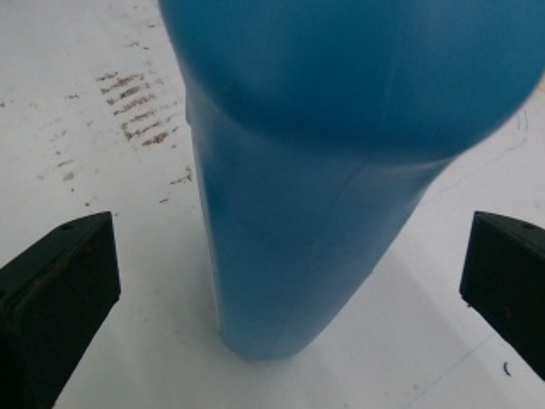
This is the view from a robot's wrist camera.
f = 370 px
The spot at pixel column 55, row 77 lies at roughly 24.3 centimeters from the camera.
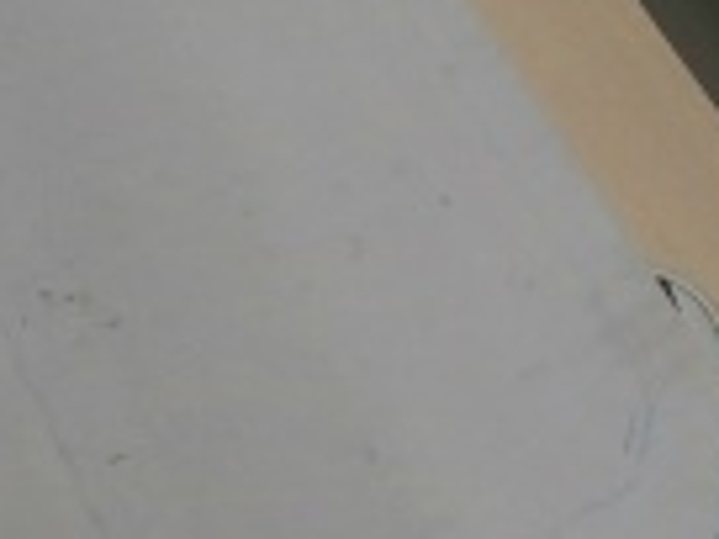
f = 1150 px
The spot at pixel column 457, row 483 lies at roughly 34.8 centimeters from the camera.
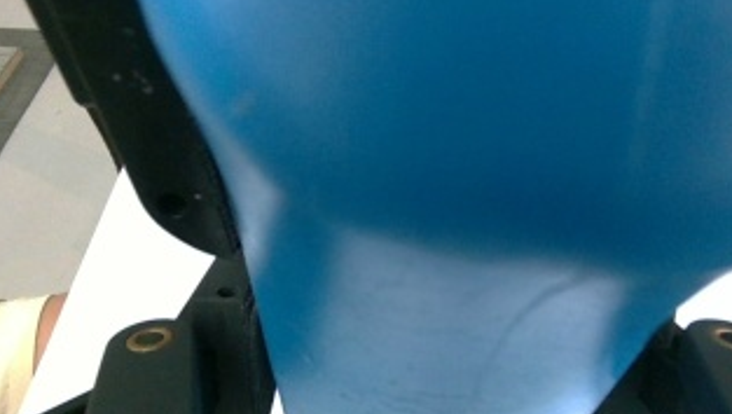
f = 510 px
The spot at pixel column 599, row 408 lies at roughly 8.3 centimeters from the camera.
